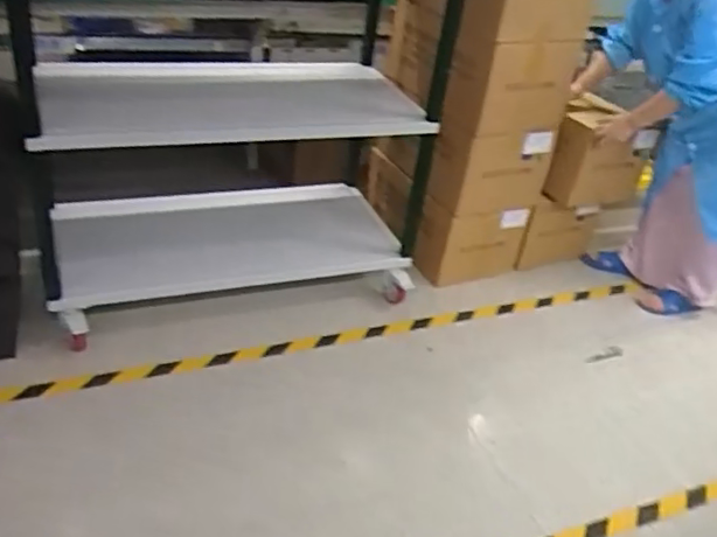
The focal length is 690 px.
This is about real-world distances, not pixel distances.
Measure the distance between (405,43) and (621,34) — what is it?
647mm

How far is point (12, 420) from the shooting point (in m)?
1.557

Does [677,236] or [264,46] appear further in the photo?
[264,46]

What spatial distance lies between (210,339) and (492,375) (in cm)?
77.6

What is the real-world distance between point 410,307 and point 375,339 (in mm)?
249

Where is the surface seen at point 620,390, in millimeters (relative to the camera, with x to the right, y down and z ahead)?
(707, 329, 1868)

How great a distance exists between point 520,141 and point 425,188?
0.319 m

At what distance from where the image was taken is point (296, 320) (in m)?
2.028

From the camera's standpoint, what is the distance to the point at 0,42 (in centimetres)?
226.8

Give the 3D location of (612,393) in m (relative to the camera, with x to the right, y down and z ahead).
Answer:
(0.681, 0.336, 1.856)

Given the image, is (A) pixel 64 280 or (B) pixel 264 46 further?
(B) pixel 264 46

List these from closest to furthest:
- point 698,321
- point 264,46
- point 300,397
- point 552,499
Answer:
1. point 552,499
2. point 300,397
3. point 698,321
4. point 264,46

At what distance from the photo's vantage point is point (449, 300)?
2.152 m

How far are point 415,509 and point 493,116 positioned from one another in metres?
1.060

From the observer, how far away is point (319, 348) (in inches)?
73.06

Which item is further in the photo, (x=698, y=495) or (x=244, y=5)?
(x=244, y=5)

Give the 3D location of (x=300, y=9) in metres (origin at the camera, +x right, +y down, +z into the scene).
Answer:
(-0.184, -0.822, 2.201)

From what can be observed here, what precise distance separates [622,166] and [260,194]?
3.816 feet

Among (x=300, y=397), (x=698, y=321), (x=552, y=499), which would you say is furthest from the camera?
(x=698, y=321)

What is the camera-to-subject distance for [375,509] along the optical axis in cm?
146.4

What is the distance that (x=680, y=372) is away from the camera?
197.6cm

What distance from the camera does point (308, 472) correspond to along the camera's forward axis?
151.8 cm

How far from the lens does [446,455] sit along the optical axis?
162.5cm
